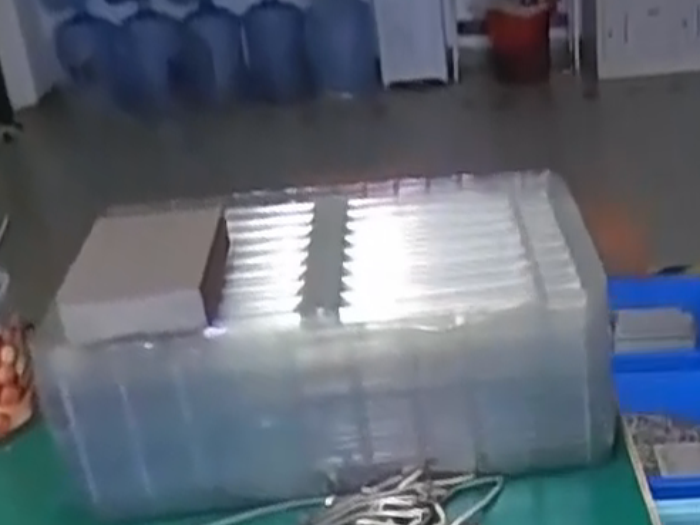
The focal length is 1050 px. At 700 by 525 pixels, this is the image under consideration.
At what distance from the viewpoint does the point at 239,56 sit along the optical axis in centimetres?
238.6

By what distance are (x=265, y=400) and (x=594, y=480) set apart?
16.9cm

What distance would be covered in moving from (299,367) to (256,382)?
2.2 centimetres

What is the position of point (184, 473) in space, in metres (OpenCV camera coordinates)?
(-0.083, 0.106, 0.532)

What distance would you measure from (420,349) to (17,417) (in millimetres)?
257

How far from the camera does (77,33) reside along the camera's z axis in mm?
2572

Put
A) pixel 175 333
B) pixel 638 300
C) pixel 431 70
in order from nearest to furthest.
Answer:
pixel 175 333
pixel 638 300
pixel 431 70

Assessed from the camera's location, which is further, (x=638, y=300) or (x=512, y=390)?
(x=638, y=300)

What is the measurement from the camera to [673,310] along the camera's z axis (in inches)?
72.17

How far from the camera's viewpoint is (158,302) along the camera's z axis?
49.1 cm

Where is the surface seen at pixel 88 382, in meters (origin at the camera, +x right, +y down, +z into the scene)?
(-0.124, 0.057, 0.510)

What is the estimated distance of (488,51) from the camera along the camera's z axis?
227.1 cm

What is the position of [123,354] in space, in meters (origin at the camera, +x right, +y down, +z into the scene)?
(-0.107, 0.044, 0.505)

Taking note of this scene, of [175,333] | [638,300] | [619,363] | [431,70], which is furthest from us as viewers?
[431,70]

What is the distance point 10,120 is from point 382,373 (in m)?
2.45

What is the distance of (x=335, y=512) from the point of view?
517mm

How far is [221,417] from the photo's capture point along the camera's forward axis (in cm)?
51.8

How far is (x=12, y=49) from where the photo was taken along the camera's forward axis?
2559 mm

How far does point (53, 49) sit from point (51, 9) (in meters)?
0.10

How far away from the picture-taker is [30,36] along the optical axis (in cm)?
263.0

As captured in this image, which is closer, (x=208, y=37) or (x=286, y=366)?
(x=286, y=366)

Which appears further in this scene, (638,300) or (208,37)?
(208,37)

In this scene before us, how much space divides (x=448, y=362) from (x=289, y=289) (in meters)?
0.09
